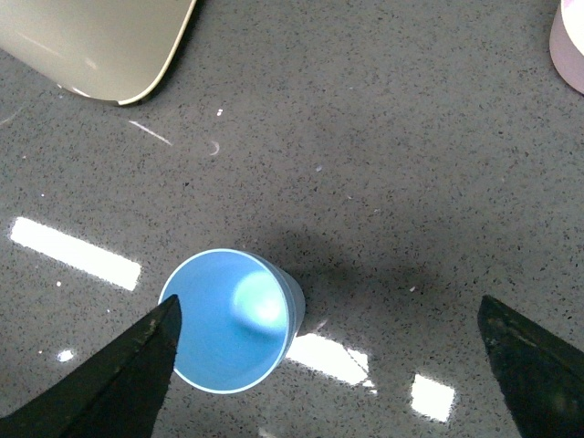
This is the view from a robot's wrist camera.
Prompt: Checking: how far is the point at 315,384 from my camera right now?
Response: 27.1cm.

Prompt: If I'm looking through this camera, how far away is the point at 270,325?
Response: 27.8cm.

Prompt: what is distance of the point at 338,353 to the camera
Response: 27.1cm.

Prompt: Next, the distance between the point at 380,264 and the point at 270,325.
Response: 9.6cm.

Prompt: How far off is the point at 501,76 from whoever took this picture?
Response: 27.8cm.

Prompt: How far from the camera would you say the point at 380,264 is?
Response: 27.5cm.

